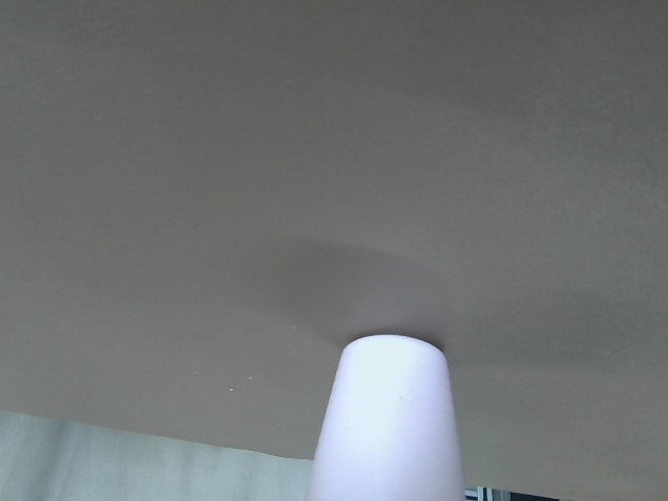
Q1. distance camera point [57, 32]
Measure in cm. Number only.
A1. 12.3

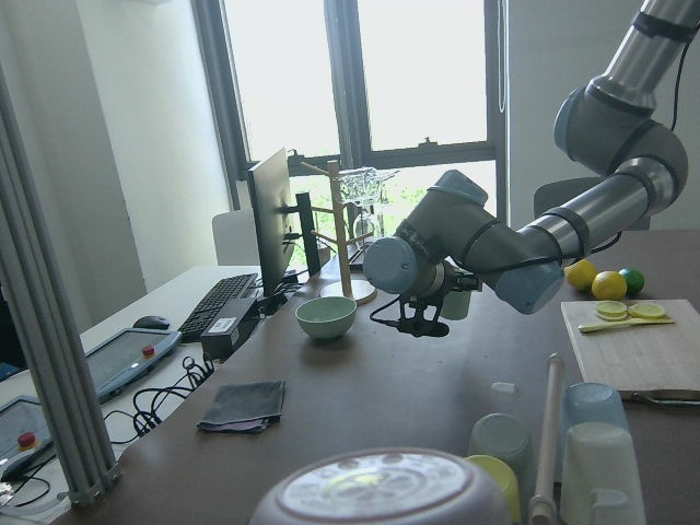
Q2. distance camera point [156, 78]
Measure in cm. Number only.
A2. 269.1

